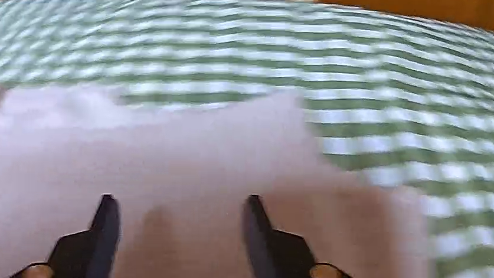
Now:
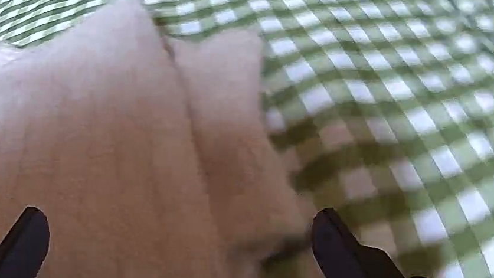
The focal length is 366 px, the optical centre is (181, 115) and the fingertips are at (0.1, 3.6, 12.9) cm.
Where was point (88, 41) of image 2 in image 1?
[230, 134]
